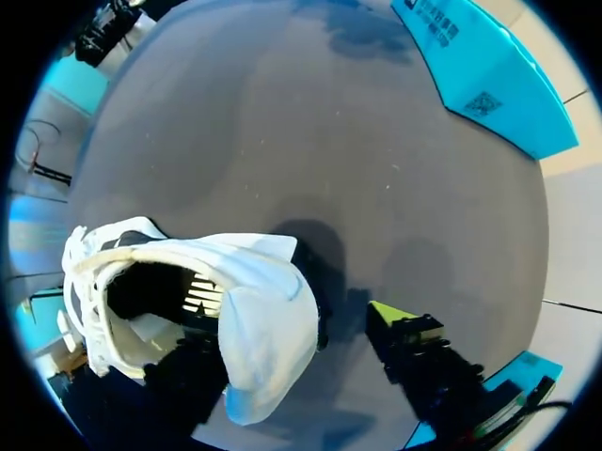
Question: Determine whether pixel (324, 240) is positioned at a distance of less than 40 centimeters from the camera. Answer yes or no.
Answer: Yes

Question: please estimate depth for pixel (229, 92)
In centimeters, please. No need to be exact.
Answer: 16 centimeters

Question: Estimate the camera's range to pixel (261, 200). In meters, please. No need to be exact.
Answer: 0.16 meters

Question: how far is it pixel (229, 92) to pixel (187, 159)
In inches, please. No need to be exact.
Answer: 3 inches

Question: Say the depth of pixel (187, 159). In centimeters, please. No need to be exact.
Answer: 15 centimeters

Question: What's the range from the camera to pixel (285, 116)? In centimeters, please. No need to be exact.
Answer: 16 centimeters

